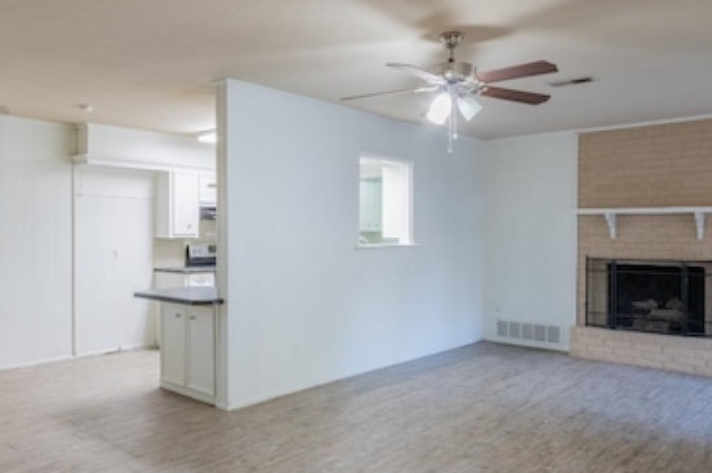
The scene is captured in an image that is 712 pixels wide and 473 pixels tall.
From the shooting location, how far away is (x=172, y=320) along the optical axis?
5.40m

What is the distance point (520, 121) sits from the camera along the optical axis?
22.2ft

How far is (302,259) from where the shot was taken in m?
5.48

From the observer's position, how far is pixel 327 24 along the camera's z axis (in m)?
3.54

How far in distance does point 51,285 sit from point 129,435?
9.65 feet

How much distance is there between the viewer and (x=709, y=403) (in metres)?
5.28

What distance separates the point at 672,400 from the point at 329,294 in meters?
3.03

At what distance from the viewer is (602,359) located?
6.86 meters

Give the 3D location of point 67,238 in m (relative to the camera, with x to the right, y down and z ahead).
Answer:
(-3.16, 0.02, 6.64)

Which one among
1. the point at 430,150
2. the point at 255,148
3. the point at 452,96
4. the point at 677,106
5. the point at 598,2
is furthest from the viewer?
the point at 430,150

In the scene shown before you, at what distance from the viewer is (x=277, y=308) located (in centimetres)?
526

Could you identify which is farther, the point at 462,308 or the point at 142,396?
the point at 462,308

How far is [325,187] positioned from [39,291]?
3298mm

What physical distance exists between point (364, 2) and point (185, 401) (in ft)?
11.4

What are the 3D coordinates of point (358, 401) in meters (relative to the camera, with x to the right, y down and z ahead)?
(0.02, 1.36, 5.14)

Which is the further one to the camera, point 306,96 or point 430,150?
point 430,150

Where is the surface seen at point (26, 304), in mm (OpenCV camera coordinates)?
(-3429, 708, 6286)

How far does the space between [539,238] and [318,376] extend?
3.47m

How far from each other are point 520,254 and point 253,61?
4.64 m

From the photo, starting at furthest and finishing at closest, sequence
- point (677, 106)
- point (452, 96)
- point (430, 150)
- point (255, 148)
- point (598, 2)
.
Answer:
point (430, 150) → point (677, 106) → point (255, 148) → point (452, 96) → point (598, 2)

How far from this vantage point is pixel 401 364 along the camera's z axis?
6523 millimetres

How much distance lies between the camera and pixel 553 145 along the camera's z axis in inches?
296

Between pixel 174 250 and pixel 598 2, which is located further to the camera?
pixel 174 250
